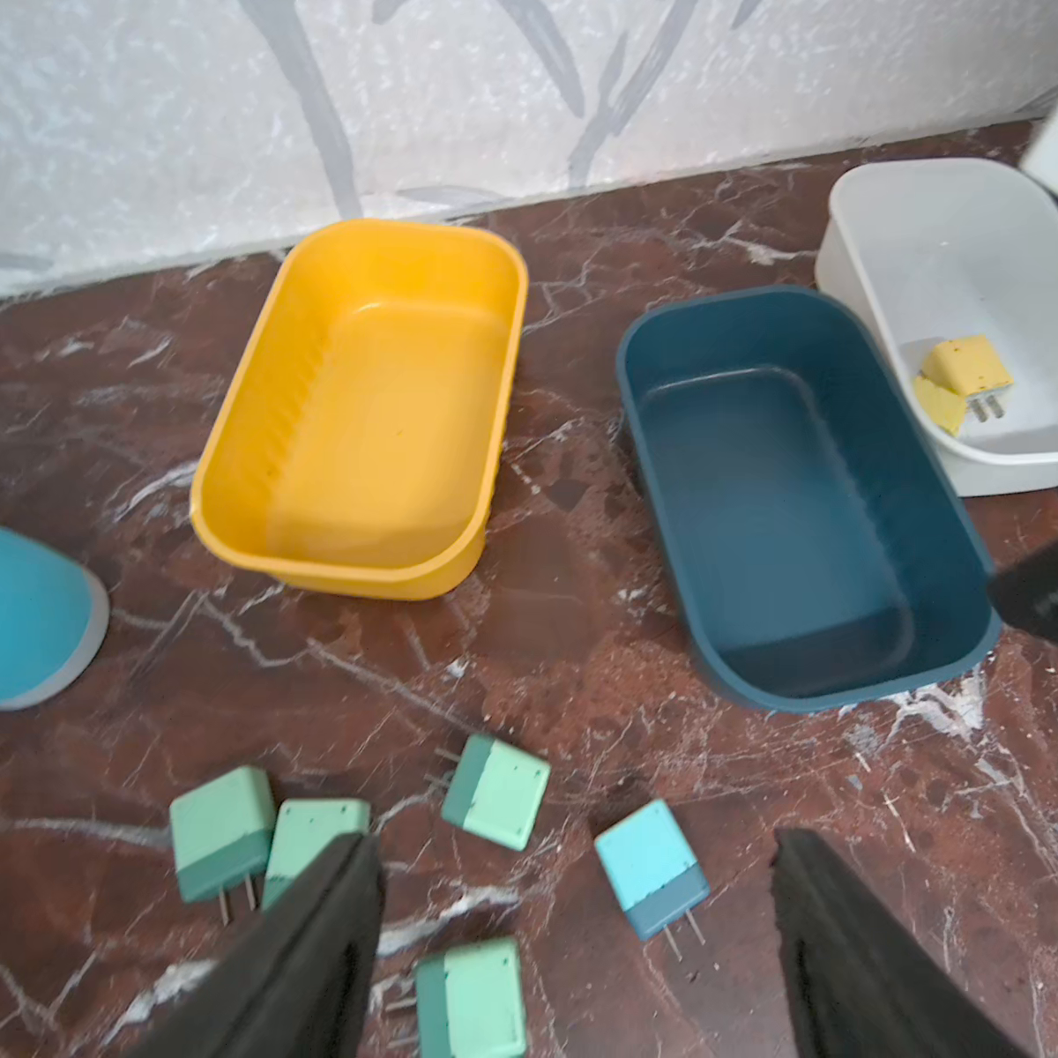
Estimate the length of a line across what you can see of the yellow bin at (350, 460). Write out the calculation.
Physical size ≈ 16.6 cm
Edge pixels: (234, 379), (503, 429)
Apparent size = √((503 - 234)² + (429 - 379)²) = 274 px
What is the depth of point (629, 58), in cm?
47.8
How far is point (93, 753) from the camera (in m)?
0.328
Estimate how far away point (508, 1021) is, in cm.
26.1
